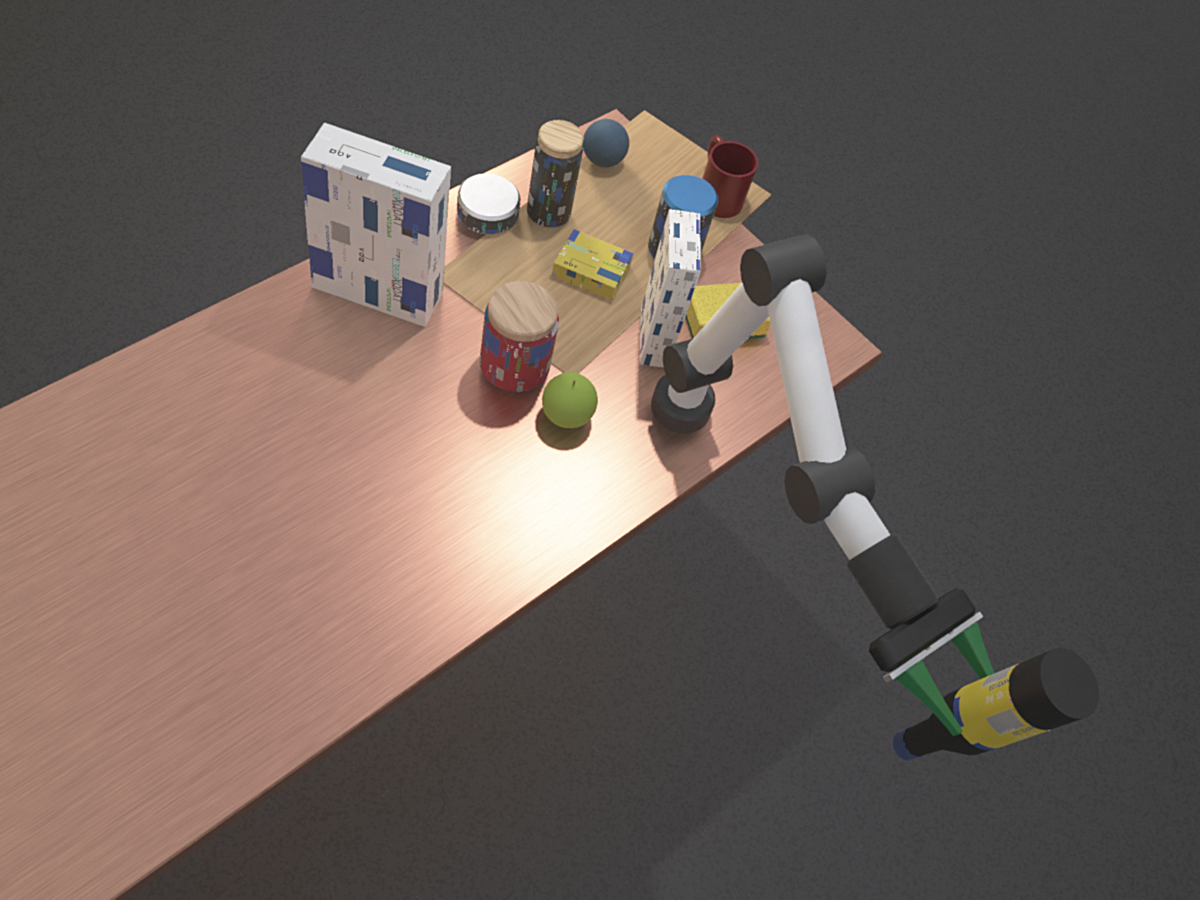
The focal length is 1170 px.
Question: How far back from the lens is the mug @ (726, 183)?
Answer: Approximately 161 cm.

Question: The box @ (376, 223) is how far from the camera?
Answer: About 135 cm.

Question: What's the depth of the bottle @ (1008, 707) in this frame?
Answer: 100 cm.

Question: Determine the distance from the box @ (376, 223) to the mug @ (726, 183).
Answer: Around 51 cm.

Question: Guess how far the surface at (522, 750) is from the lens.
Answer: 187 cm.

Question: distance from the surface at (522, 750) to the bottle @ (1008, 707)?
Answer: Just about 102 cm.

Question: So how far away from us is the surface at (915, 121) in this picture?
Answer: That's 284 cm.

